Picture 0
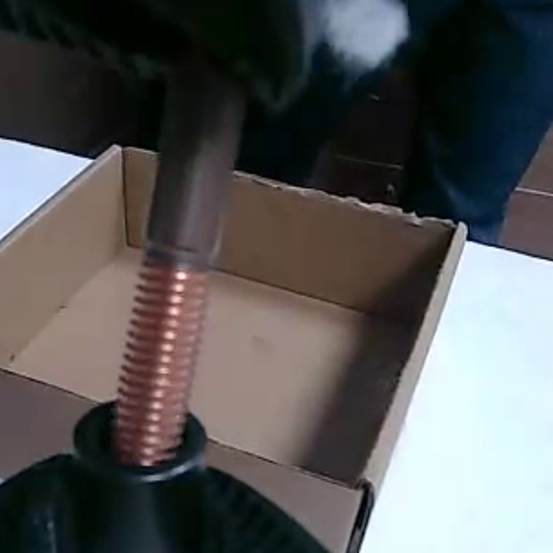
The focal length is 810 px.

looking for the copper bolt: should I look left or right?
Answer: Left
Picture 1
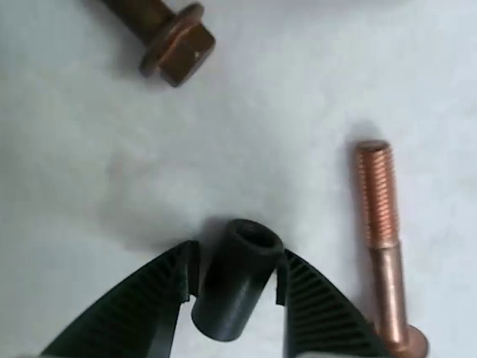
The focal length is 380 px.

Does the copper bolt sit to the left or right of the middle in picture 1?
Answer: Right
